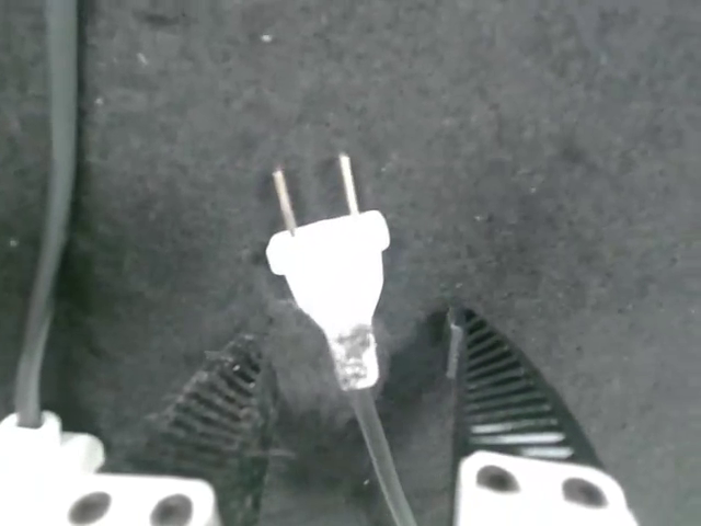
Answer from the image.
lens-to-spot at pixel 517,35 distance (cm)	9
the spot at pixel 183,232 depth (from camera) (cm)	10
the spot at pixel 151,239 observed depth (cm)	10
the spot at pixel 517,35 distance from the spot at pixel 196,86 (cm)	6
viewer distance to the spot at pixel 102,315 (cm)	11
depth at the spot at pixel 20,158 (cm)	9
